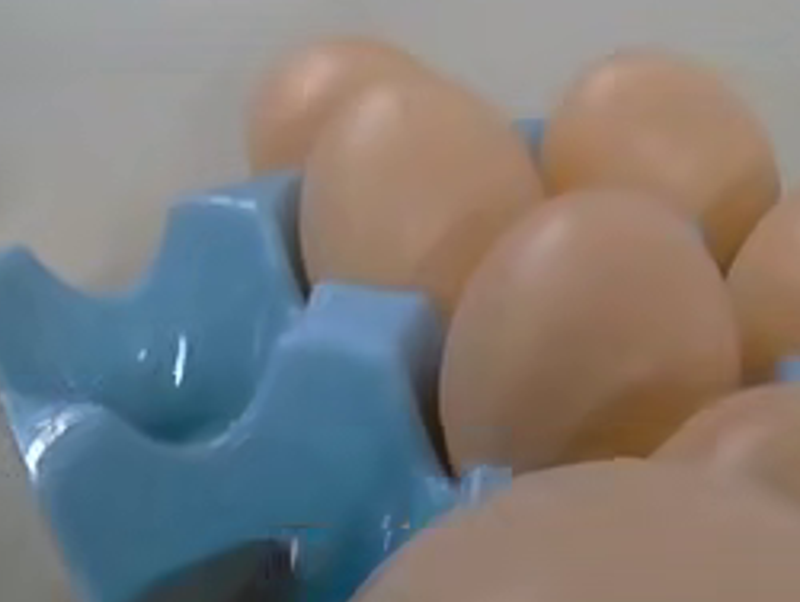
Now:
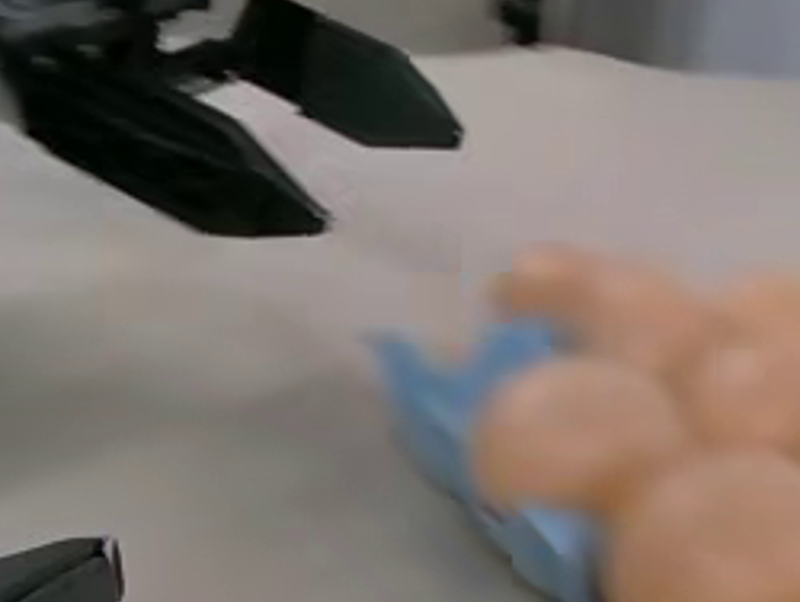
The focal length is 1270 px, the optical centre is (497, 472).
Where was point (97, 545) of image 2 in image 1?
on the gripper
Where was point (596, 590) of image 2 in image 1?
out of view
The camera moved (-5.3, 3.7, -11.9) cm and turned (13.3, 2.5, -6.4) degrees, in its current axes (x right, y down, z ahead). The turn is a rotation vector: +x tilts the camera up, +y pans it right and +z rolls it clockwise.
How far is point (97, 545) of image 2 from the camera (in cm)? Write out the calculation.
Match in image 1: it moves with the camera, so can't triangulate
Estimated depth ≈ 9.8 cm
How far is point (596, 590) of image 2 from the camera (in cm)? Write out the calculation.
Match in image 1: out of view, so can't triangulate
Estimated depth ≈ 23.6 cm
